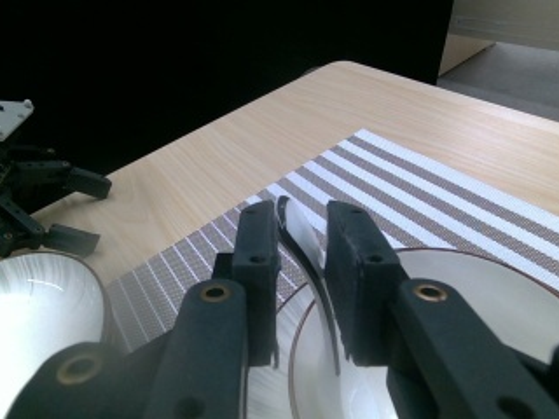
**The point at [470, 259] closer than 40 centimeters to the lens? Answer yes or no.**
Yes.

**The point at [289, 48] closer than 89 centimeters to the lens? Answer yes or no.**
No.

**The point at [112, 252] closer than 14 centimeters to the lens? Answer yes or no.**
No.

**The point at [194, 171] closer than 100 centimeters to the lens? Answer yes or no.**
Yes.

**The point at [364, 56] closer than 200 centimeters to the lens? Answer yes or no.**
Yes.

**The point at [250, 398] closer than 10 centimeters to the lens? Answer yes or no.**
No.

